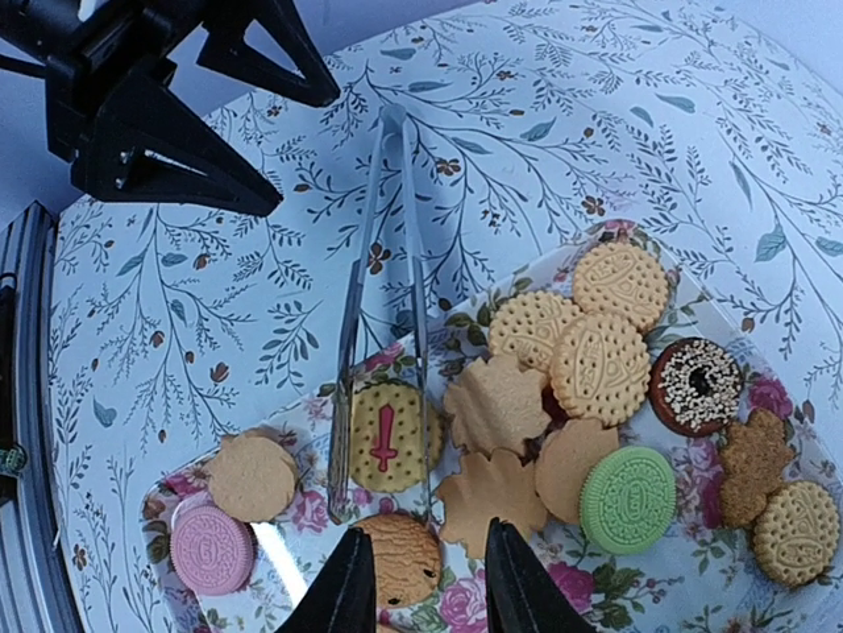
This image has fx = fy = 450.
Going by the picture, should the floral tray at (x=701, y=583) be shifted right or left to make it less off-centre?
Left.

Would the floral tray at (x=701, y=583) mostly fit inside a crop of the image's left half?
No.

